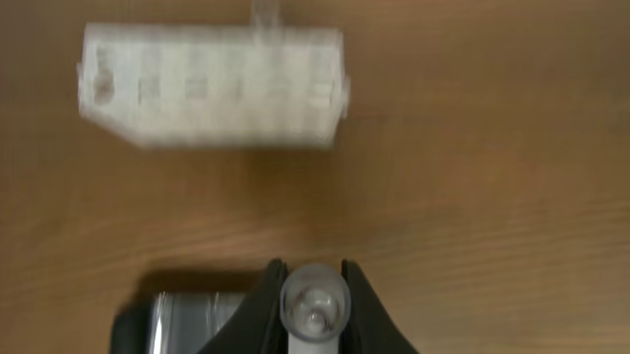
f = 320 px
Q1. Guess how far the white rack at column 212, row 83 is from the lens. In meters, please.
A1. Approximately 0.221 meters.

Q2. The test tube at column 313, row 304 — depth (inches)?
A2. I'd estimate 2.7 inches.

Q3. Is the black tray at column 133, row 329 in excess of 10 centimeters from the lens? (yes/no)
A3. yes

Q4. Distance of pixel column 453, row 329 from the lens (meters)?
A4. The camera is 0.288 meters from pixel column 453, row 329.

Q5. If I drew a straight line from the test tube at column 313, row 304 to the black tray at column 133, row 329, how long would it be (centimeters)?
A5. Estimated: 25.1 centimeters.

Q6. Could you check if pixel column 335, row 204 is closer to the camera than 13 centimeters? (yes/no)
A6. no

